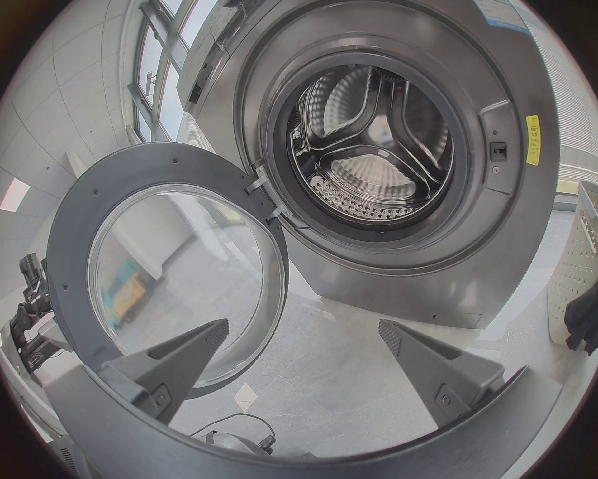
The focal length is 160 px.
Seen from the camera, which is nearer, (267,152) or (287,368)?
(267,152)

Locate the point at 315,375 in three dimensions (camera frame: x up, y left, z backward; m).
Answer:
(-0.410, -0.046, -0.400)

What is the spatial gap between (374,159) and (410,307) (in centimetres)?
42.5

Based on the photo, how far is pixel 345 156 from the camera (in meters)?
0.48

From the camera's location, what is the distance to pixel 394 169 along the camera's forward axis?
1.378 feet

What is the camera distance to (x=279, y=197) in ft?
1.01

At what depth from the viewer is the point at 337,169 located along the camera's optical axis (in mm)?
534

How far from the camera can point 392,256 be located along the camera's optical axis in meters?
0.27

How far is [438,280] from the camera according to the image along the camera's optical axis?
23.2cm

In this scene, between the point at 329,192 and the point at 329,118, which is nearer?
the point at 329,118

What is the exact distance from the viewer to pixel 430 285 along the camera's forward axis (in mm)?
252

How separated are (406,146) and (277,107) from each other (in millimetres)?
359

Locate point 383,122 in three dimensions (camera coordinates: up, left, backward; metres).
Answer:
(0.304, -0.216, -0.333)

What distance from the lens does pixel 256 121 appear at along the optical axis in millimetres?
209

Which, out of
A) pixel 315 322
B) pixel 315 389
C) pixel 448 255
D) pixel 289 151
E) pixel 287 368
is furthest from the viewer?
pixel 315 322

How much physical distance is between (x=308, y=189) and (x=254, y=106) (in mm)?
197

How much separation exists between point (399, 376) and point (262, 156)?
1.934ft

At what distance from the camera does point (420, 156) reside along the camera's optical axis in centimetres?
34.1

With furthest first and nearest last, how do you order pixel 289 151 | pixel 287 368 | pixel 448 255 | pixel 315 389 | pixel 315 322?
pixel 315 322
pixel 287 368
pixel 315 389
pixel 289 151
pixel 448 255

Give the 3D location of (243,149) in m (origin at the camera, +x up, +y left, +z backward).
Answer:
(0.166, 0.104, -0.266)

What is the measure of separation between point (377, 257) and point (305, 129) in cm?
47.3

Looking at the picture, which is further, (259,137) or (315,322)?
(315,322)

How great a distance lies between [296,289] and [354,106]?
72.0cm
